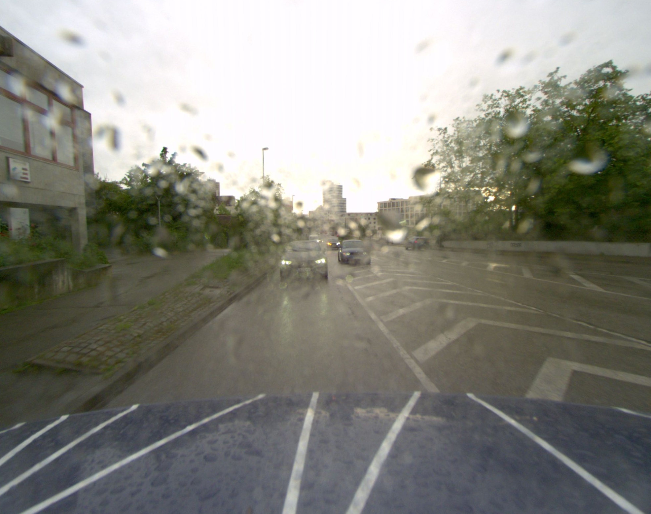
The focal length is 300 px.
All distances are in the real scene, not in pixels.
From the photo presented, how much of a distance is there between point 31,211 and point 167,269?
5047 mm

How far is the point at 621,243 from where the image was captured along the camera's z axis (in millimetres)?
16827

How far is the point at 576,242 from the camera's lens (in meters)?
19.6

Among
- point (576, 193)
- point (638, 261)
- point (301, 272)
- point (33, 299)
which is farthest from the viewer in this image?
point (576, 193)

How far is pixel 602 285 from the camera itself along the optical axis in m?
9.55

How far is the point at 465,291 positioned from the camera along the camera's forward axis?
28.9 feet

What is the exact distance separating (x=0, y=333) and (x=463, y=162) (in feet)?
126

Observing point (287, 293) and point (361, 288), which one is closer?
point (287, 293)

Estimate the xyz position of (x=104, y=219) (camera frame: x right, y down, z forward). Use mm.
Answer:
(-21522, -3713, 28338)

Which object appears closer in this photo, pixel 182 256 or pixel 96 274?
pixel 96 274

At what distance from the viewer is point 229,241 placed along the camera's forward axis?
47.9 m

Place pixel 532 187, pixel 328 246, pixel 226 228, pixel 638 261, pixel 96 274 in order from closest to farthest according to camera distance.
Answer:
pixel 96 274 → pixel 638 261 → pixel 532 187 → pixel 328 246 → pixel 226 228

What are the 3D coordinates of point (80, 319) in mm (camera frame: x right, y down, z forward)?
(-4683, 1185, 5656)

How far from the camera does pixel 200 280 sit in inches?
354

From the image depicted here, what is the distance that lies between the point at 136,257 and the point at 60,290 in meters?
12.0

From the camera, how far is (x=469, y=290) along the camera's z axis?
898cm

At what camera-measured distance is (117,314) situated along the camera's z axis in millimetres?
6078

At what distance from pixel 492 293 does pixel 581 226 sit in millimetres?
18399

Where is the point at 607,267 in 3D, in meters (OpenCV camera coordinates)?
(12.10, 0.43, 13.36)

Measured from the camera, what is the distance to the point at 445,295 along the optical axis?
825 cm

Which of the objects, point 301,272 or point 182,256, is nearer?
point 301,272

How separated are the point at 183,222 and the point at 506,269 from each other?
21.2m

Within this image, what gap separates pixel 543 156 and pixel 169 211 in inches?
1073
